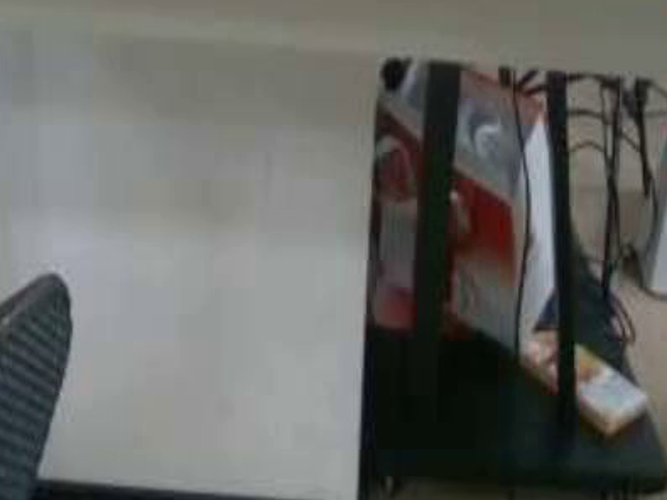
Distance between the spot at x=146, y=318 and the spot at x=607, y=350 please
Measure in mm.
Answer:
Around 746 millimeters
Distance between the spot at x=534, y=451 and the spot at x=542, y=134 please
Measure in mm.
Answer:
Around 327 millimeters
Distance between the spot at x=534, y=326 and the spot at x=117, y=215 please
Measure in mm.
Answer:
Around 666 millimeters
How far into the scene is the spot at x=117, y=215, counting from the camera, in mm?
Answer:
Around 940 millimeters
